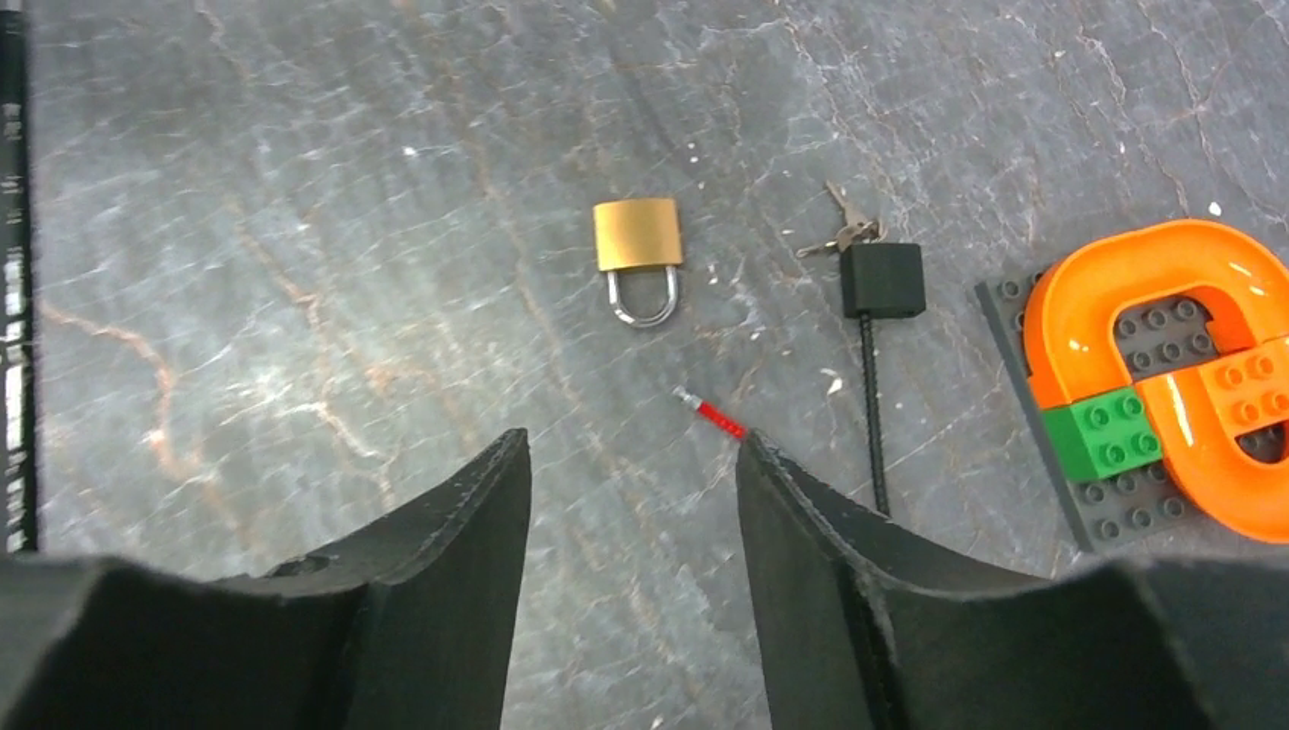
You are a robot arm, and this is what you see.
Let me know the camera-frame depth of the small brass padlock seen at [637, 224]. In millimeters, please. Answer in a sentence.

The camera sees the small brass padlock seen at [637, 224] at a depth of 289 mm.

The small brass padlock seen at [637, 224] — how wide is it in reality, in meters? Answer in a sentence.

A grasp on the small brass padlock seen at [637, 224] requires a jaw opening of about 0.036 m.

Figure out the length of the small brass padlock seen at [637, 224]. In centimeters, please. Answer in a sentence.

The overall length of the small brass padlock seen at [637, 224] works out to 5.6 cm.

